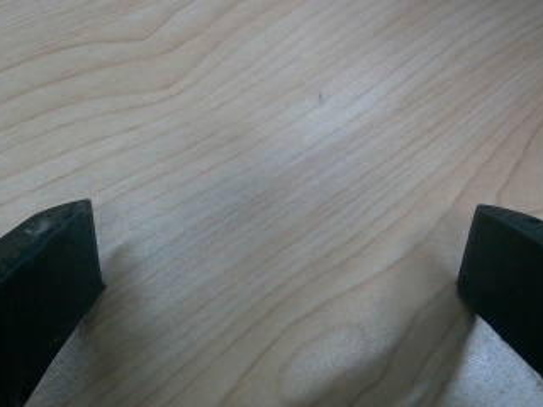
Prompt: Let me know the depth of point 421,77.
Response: Point 421,77 appears at a camera distance of 129 millimetres.

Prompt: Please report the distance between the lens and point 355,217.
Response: The estimated depth of point 355,217 from the camera is 106 millimetres.

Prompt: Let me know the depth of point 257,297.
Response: Relative to the camera, point 257,297 sits at a depth of 94 millimetres.

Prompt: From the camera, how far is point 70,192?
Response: Relative to the camera, point 70,192 sits at a depth of 103 millimetres.

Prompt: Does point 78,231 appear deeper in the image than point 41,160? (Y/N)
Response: N.

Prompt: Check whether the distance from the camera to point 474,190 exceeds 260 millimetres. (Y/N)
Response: N.

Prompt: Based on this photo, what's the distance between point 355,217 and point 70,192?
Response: distance from point 355,217 to point 70,192 is roughly 82 millimetres

